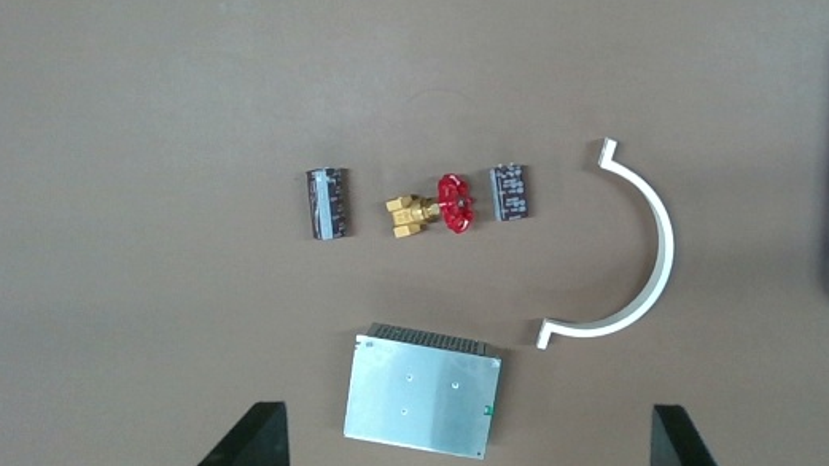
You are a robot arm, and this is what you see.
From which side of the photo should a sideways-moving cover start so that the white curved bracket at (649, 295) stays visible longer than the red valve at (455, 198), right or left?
left
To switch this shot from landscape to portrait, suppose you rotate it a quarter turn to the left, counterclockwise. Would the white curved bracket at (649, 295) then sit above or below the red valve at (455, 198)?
above
